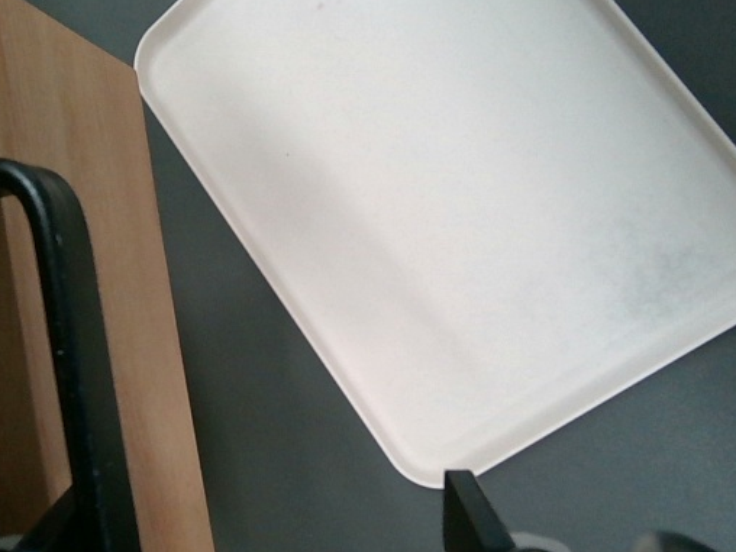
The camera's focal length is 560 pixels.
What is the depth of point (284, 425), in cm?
40.3
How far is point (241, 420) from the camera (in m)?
0.413
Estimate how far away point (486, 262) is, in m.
0.358
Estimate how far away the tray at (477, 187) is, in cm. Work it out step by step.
True span ~ 27.3 cm
Edges: (270, 281), (637, 32)
Span in the image = sqrt((637 - 270)**2 + (281 - 32)**2) = 443 px
Depth = focal length * true span / span in the image = 560 * 27.3 / 443 = 34.5 cm
